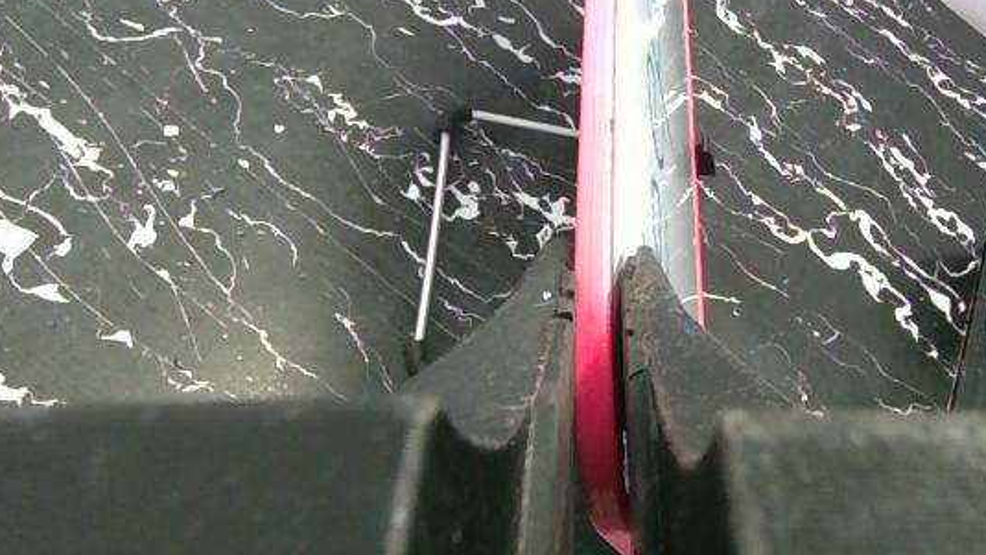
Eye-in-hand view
**Is the thin metal stand at (461,115) located on the left relative to the gripper in this image?**
yes

**How far does the TCP still need to travel forward to reach the level of the thin metal stand at (461,115)?**
About 0.23 metres.

